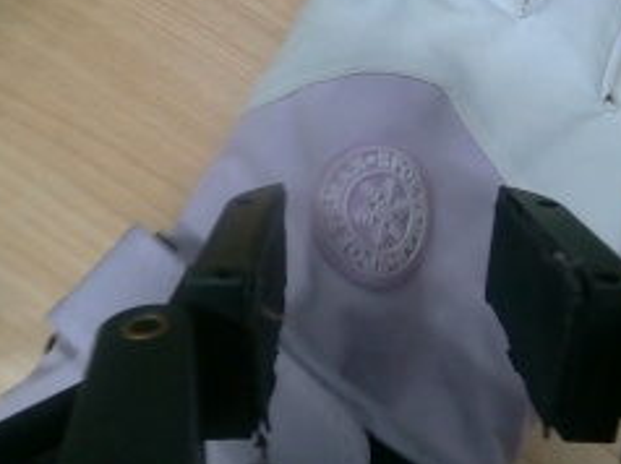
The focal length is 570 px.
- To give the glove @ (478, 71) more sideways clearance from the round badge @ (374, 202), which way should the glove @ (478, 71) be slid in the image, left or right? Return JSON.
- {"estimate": "right"}
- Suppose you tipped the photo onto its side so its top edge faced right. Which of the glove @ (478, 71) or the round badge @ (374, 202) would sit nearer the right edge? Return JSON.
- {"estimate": "the glove"}
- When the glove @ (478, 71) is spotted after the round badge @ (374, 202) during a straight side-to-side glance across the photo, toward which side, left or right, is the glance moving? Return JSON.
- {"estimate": "right"}
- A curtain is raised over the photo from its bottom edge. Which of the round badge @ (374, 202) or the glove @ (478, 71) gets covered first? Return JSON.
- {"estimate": "the round badge"}
